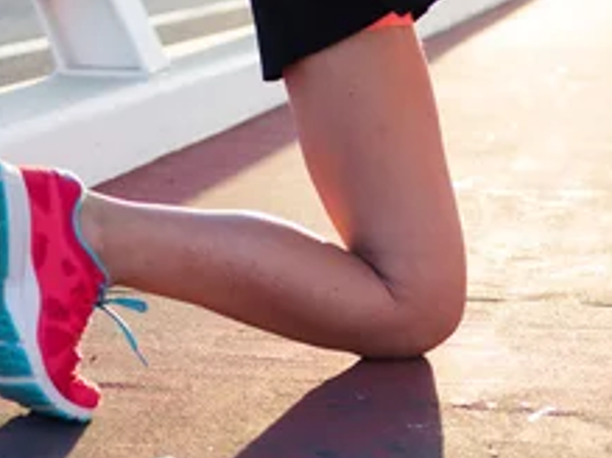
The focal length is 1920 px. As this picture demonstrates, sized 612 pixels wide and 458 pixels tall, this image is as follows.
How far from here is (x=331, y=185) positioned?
3.08 metres

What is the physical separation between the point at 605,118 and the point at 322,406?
457 cm

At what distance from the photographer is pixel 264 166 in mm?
5944

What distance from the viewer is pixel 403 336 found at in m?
3.18

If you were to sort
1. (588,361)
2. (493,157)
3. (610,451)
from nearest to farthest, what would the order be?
(610,451)
(588,361)
(493,157)

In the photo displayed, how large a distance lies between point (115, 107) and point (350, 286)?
2637 mm

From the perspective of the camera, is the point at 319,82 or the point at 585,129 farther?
the point at 585,129

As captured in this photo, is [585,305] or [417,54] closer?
[417,54]

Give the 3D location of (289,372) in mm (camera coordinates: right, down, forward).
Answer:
(-28, 243, 3257)

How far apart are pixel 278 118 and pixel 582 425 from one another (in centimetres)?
438

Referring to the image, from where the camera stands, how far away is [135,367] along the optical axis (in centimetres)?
331

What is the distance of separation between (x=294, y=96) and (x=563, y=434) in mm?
684

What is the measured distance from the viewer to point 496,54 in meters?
11.2

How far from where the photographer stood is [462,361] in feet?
10.9

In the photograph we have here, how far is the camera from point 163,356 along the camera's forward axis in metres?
3.39

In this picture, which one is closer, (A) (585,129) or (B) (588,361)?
(B) (588,361)

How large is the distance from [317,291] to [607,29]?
10647 millimetres

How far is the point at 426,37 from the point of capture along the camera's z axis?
12.7m

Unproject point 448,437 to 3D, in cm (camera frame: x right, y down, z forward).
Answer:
(21, 31, 283)

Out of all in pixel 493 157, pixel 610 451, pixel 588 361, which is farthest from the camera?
pixel 493 157

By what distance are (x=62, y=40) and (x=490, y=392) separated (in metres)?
3.25

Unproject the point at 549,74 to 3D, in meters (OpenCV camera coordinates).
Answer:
(1.22, -0.78, 9.62)

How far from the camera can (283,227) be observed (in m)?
3.04
